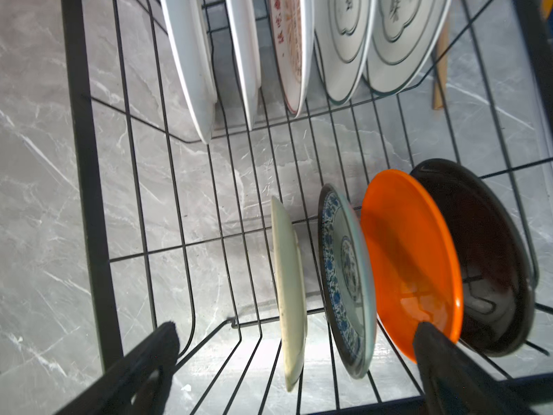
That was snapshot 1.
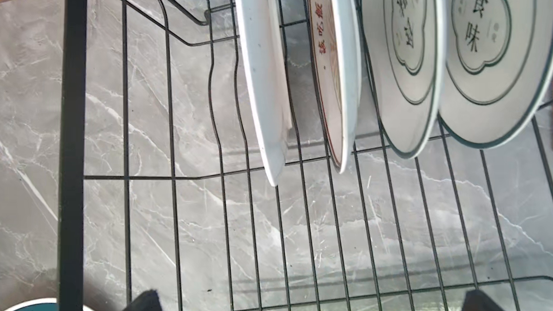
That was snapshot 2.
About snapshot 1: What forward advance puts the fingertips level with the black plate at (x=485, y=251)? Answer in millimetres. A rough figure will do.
66 millimeters along the approach axis.
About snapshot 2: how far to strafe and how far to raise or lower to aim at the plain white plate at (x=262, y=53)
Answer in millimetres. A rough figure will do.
Just 28 millimeters to the left and 45 millimeters up.
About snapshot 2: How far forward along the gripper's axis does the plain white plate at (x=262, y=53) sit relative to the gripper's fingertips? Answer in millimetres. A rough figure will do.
Estimated 111 millimeters.
